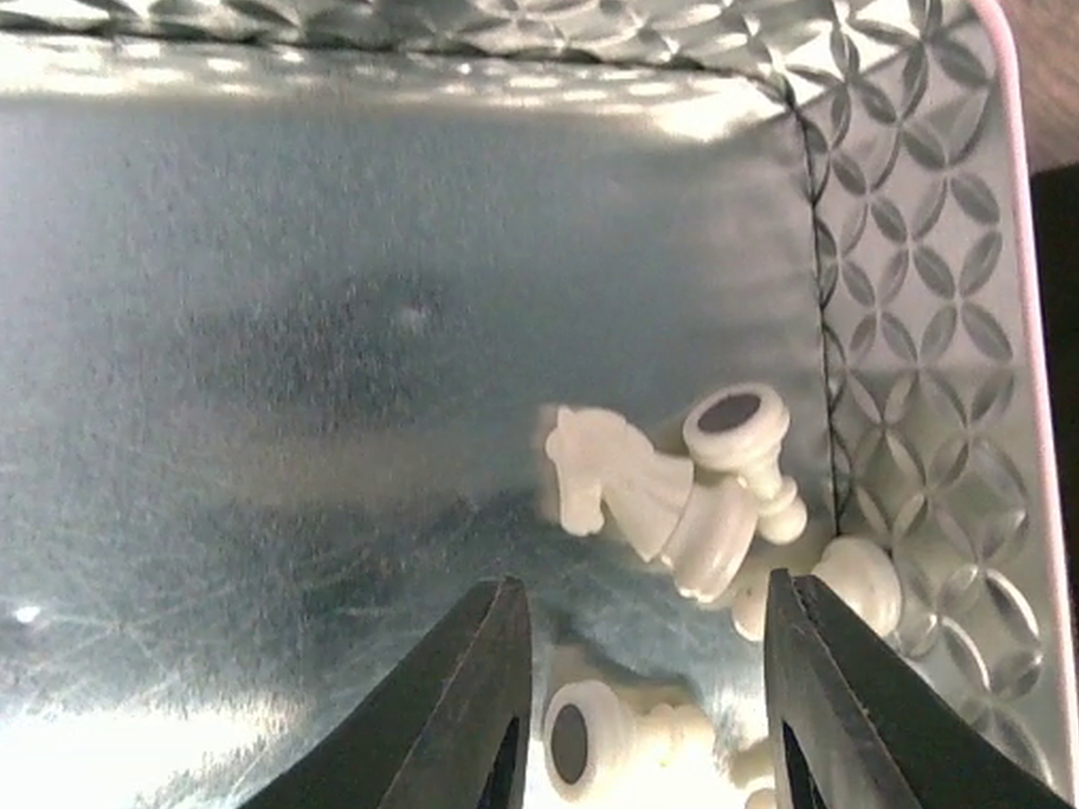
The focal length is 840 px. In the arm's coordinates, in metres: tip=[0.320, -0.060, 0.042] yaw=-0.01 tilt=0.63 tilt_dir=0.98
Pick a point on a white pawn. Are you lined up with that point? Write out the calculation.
White pawn: at (596, 741)
Where the gripper would land, going straight down: (572, 574)
Error right in the image ≈ 0.002 m
Error up in the image ≈ -0.024 m
Image right, in the arm's axes = (cos(yaw), sin(yaw)) = (cos(-0.01), sin(-0.01)) = (1.000, -0.010)
Image up, in the arm's axes = (-sin(yaw), cos(yaw)) = (0.010, 1.000)
Move = error right × image right + error up × image up = 0.002 × (1.000, -0.010) + (-0.024) × (0.010, 1.000) = (0.002, -0.024) m
Target = tip + move = (0.320, -0.060) + (0.002, -0.024) = (0.322, -0.084) m
Length of the move = √(0.002² + (-0.024)²) = 0.024 m
Lined up (within 0.02 m)? 0.024 ≥ 0.02, so no
